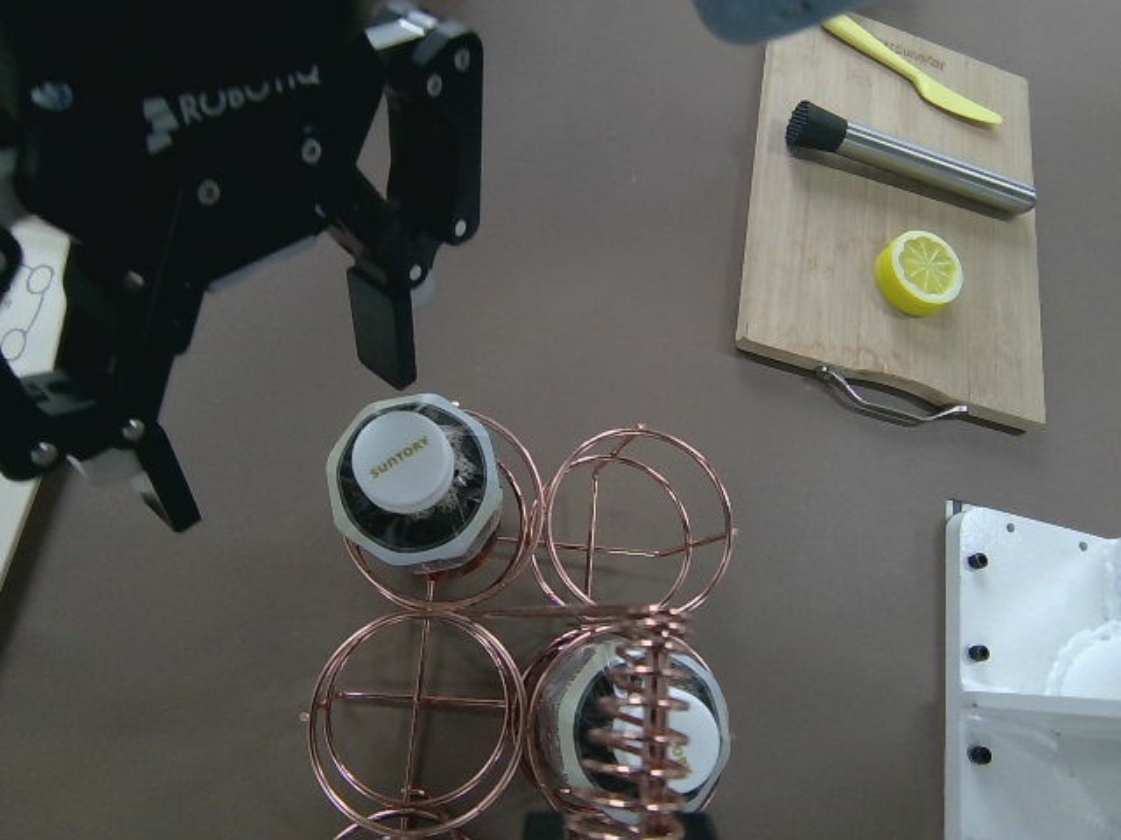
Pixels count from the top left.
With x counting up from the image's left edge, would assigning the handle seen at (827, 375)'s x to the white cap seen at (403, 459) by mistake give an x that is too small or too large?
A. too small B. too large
B. too large
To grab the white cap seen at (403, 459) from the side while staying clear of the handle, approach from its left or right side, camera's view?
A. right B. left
B. left
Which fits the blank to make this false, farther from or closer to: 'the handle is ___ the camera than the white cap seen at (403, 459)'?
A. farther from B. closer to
B. closer to
